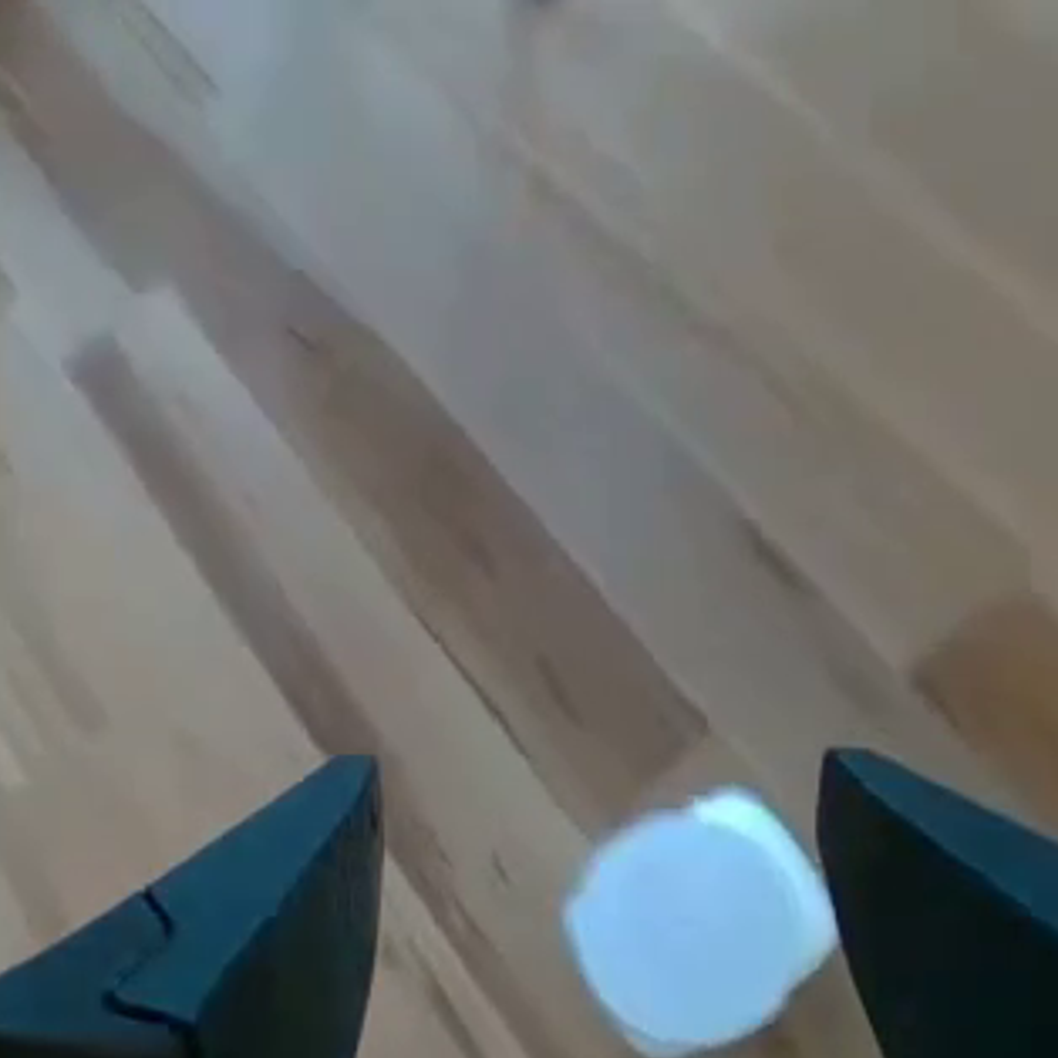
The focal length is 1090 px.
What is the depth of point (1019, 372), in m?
0.283
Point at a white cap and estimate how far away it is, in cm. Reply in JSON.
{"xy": [699, 908], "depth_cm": 19.1}
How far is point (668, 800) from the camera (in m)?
0.278
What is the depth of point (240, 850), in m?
0.081
